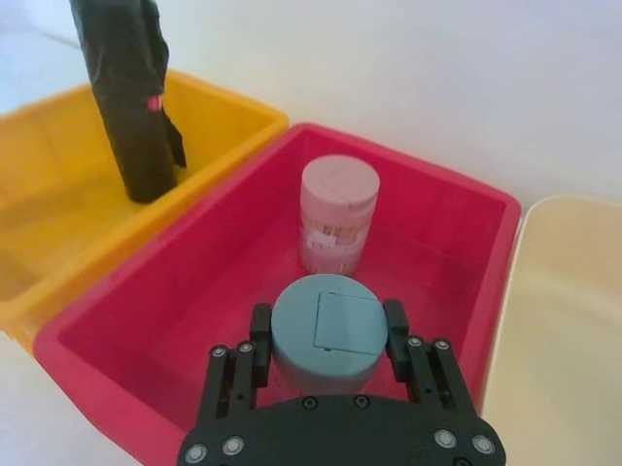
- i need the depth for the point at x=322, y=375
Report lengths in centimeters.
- 14.9 cm
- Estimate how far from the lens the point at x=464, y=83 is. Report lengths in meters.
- 0.326 m
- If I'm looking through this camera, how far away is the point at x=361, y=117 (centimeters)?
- 39.6 cm
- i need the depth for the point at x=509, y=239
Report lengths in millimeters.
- 232 mm
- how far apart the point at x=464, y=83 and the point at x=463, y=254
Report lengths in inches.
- 5.8 in
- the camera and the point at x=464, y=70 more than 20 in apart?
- nope
